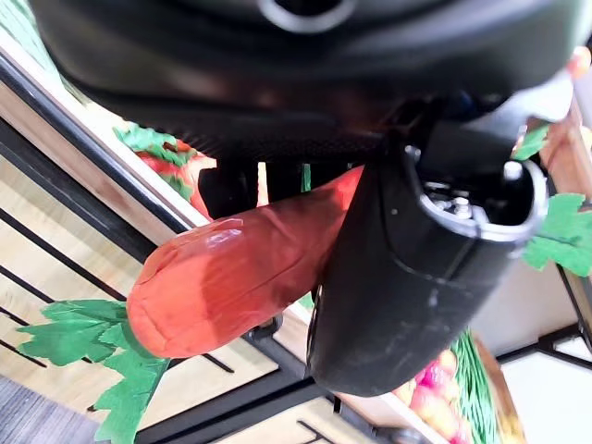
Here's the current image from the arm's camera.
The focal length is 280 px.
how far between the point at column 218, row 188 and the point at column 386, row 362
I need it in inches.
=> 3.0 inches
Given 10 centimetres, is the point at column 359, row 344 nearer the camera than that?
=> Yes
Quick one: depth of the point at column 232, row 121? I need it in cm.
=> 5.6 centimetres
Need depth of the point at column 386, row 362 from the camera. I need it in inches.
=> 3.1 inches
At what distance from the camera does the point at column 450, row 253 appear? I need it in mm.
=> 55 millimetres
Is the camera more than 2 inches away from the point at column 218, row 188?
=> Yes
